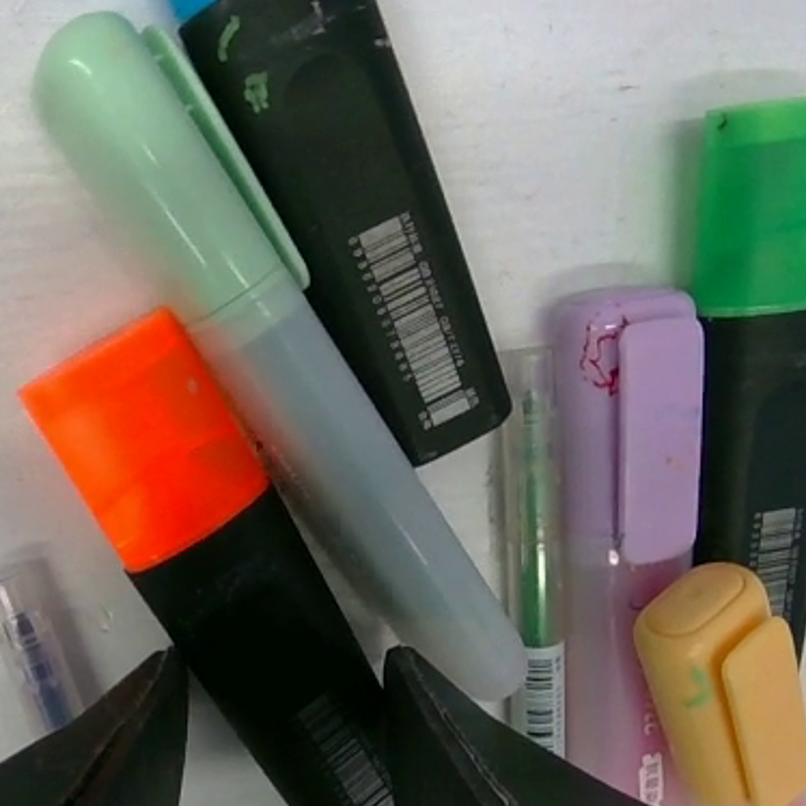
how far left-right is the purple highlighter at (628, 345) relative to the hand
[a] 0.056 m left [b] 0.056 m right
b
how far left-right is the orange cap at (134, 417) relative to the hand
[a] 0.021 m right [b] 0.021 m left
b
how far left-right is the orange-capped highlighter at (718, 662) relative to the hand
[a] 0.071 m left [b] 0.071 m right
b
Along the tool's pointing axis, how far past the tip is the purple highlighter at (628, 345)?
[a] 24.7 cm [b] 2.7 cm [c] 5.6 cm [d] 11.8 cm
b
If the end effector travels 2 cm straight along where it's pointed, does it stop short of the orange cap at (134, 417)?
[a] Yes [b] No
b
